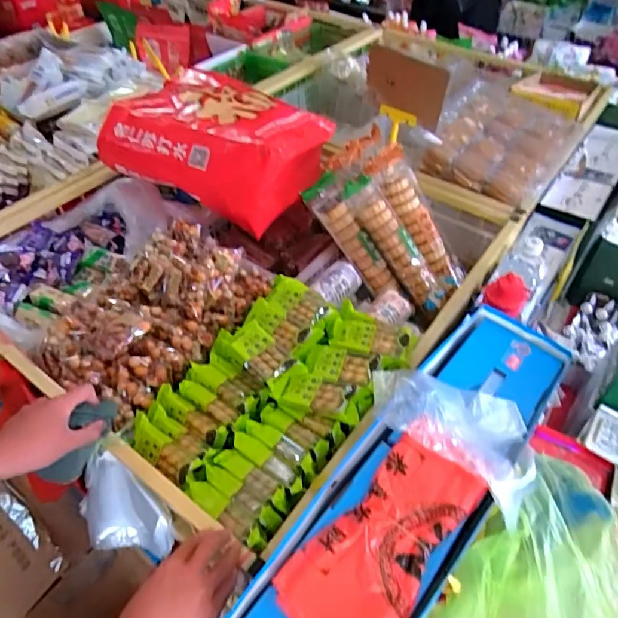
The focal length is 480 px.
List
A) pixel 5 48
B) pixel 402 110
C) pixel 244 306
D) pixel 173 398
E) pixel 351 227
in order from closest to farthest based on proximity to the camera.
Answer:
pixel 173 398 → pixel 244 306 → pixel 351 227 → pixel 402 110 → pixel 5 48

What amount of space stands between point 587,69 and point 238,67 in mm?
1196

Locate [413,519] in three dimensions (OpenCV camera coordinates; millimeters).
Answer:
(111, 223, 504)

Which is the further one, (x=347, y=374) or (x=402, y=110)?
(x=402, y=110)

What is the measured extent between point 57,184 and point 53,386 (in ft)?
1.86

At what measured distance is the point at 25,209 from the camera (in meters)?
1.04

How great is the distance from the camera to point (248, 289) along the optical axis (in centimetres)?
87.4

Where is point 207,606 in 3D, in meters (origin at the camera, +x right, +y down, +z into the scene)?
(-0.098, 0.286, 0.457)

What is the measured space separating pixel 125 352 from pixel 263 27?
1.66 m

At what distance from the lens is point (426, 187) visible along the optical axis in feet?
3.71

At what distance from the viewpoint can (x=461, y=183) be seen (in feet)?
3.55

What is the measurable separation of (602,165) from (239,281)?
1.30m

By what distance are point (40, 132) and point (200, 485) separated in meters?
1.05

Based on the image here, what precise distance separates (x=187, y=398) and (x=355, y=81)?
128.0 cm

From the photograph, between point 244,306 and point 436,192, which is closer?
point 244,306

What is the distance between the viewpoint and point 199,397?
694mm

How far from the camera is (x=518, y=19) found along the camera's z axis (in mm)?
2305

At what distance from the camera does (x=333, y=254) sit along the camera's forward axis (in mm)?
1006

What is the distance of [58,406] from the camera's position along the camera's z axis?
591 mm

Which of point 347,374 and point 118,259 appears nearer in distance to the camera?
point 347,374

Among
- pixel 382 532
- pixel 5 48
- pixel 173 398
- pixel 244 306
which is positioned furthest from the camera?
pixel 5 48

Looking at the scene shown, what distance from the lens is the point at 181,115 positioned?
94.1cm

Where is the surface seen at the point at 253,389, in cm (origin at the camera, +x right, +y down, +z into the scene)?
(-8.4, 12.1, 71.7)
